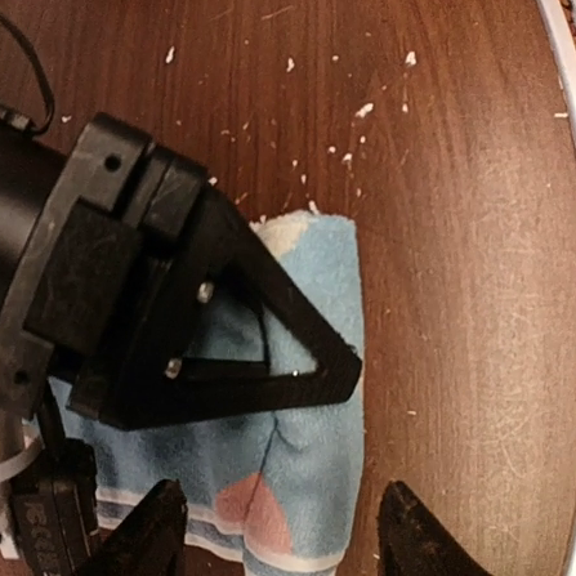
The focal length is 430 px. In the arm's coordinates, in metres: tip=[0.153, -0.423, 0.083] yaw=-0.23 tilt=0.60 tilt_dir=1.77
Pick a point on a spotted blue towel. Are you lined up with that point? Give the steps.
Spotted blue towel: pixel (271, 480)
Spot straight below the gripper: (319, 452)
Offset right in the image: about -0.017 m
Offset up in the image: about -0.012 m
Image right, in the arm's axes = (cos(yaw), sin(yaw)) = (cos(-0.23), sin(-0.23)) = (0.974, -0.228)
Image up, in the arm's axes = (-sin(yaw), cos(yaw)) = (0.228, 0.974)
Move = offset right * image right + offset up * image up = -0.017 * (0.974, -0.228) + (-0.012) * (0.228, 0.974) = (-0.019, -0.008) m
Target = tip + move = (0.153, -0.423) + (-0.019, -0.008) = (0.134, -0.431) m
Distance to move = sqrt((-0.019)^2 + (-0.008)^2) = 0.021 m
Lined up (within 0.02 m)? 0.021 >= 0.02, so no
